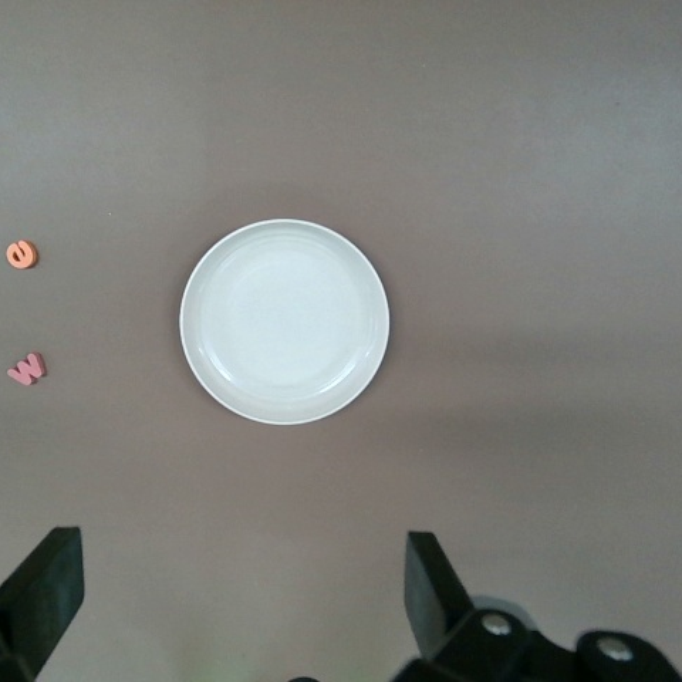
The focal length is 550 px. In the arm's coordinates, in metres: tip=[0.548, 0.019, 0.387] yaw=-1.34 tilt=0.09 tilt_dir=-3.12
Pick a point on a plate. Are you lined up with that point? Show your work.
Plate: at (286, 306)
Spot straight below the gripper: (276, 326)
Offset right in the image ≈ 0.009 m
Offset up in the image ≈ 0.021 m
Image right, in the arm's axes = (cos(yaw), sin(yaw)) = (cos(-1.34), sin(-1.34)) = (0.229, -0.973)
Image up, in the arm's axes = (-sin(yaw), cos(yaw)) = (0.973, 0.229)
Move = offset right × image right + offset up × image up = 0.009 × (0.229, -0.973) + 0.021 × (0.973, 0.229) = (0.022, -0.004) m
Target = tip + move = (0.548, 0.019) + (0.022, -0.004) = (0.570, 0.015) m
Length of the move = √(0.022² + (-0.004)²) = 0.022 m
Lined up (within 0.02 m)? 0.022 ≥ 0.02, so no
